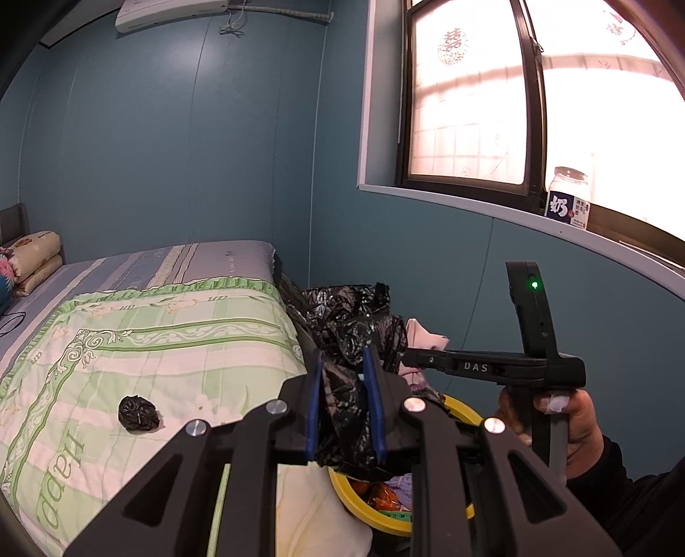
[request] Where in the image do you see a crumpled black plastic bag, and how far from the camera (in cm)?
[reply] <346, 411>, 10 cm
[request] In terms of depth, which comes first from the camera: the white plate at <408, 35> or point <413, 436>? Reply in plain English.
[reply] This image doesn't seem to have a white plate in it.
[request] From where this photo was taken, how far away is point <185, 419>? No need to be exact. Reply in plain English.
[reply] Depth: 37 cm.
[request] Where along the depth axis is point <308, 307>, counting from the camera? No need to be exact. Reply in plain English.
[reply] 16 cm, roughly.
[request] how far between point <206, 307> and the black wad at <138, 412>
No need to be exact. Reply in plain English.
[reply] I get 42 cm.
